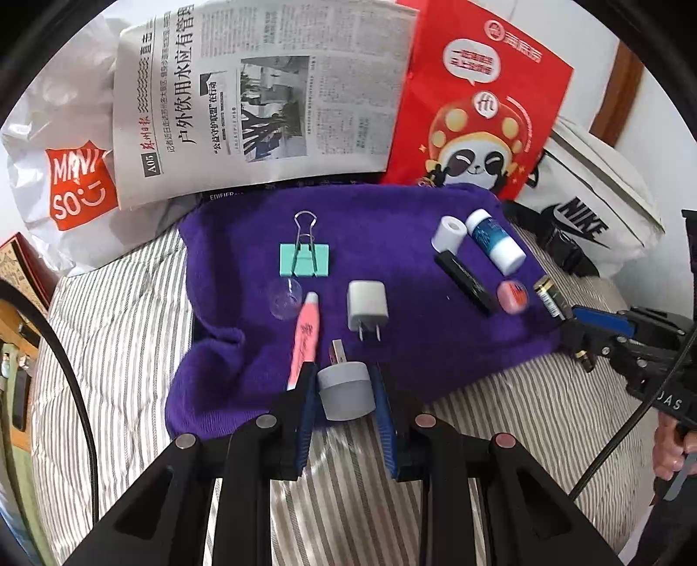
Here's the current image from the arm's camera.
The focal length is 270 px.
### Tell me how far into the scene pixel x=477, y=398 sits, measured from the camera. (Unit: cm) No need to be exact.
The z-distance from the camera to pixel x=477, y=398 is 18 centimeters.

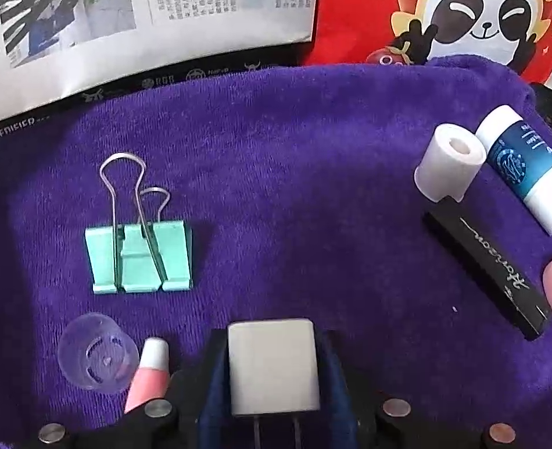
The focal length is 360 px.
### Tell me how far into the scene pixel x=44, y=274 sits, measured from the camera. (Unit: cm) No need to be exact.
The z-distance from the camera to pixel x=44, y=274 is 13 centimeters.

